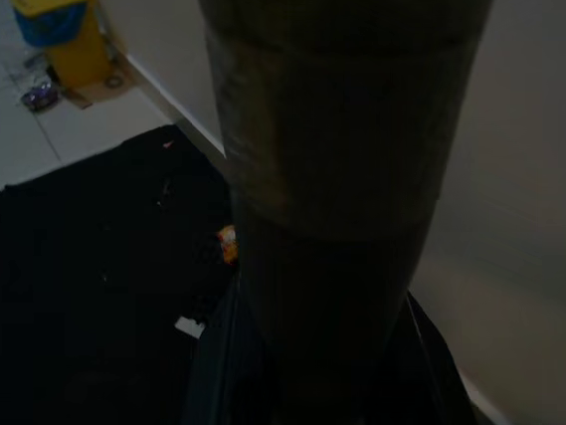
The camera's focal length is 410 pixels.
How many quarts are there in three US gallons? There are 12 US quarts in three US gallons.
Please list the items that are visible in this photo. The visible items include a thick brownish cylindrical object, a dark floor covering, a yellow container with blue material, pale floor tiles, a light wall and several small scraps.
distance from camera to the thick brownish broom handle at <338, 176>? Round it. 6 centimetres.
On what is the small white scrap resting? The small white scrap is resting on a black, mat-like surface.
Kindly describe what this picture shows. The picture shows a dimly lit indoor scene in which a thick brownish cylindrical object dominates the view, with a light wall on one side and a dark, littered floor area on the other.
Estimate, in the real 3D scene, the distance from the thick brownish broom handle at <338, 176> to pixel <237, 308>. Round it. 3 centimetres.
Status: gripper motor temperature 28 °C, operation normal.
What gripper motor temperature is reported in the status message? The reported gripper motor temperature is 28 °C.
